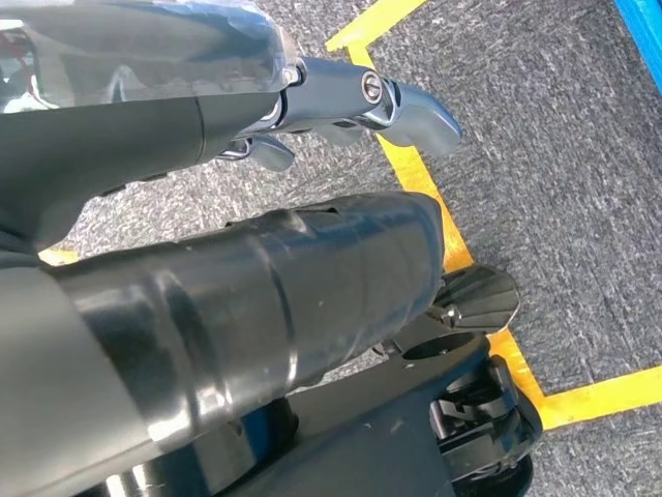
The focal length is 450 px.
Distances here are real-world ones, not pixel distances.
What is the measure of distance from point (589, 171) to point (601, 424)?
0.344m

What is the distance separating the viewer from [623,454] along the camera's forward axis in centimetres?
58.6

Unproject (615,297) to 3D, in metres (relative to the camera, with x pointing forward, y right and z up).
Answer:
(0.568, 0.374, -0.064)

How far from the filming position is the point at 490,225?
24.33 inches

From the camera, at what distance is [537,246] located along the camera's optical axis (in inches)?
23.53

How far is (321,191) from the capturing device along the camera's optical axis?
27.95 inches

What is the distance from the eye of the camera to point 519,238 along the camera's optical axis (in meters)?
0.605

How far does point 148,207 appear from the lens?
85.2cm

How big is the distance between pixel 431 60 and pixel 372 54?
0.289 ft

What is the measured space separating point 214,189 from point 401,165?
13.24 inches

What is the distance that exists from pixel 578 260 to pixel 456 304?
0.171 m

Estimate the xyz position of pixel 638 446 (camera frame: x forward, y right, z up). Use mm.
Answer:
(578, 414, -267)

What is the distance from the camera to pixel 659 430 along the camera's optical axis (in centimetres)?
56.6

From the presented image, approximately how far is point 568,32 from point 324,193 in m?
0.395

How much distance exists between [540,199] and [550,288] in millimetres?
122

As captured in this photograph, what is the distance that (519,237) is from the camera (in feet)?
1.984

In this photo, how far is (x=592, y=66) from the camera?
54.6 centimetres

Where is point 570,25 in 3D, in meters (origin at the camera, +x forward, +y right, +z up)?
(0.550, 0.302, 0.281)
